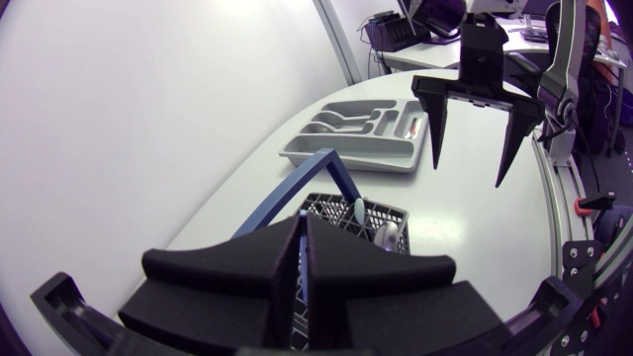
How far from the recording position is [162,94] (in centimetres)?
57.1

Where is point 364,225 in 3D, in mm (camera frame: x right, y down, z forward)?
(63, 71, 235)

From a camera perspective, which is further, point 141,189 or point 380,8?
point 380,8

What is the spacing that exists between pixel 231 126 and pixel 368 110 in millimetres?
480

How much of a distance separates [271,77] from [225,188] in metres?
0.51

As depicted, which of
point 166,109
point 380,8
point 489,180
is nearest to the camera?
point 489,180

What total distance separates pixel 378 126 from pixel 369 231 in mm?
365

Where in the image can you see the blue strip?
(304, 274)

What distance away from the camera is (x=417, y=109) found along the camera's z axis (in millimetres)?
574

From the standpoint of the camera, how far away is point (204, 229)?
566mm

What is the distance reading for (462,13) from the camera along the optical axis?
15.6 centimetres

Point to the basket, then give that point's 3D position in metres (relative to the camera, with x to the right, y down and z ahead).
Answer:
[346,212], at (0.047, 0.060, 0.259)

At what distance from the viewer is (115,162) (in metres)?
0.46

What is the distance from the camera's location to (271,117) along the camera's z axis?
0.92 m

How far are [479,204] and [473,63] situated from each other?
0.25 m

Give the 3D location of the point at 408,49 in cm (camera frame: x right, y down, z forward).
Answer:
(61.5, -67.5, 113.8)

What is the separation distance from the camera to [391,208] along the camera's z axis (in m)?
0.24

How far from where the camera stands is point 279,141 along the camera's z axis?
80.6cm

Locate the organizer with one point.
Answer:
(298, 152)

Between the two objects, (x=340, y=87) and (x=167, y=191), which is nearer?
(x=167, y=191)
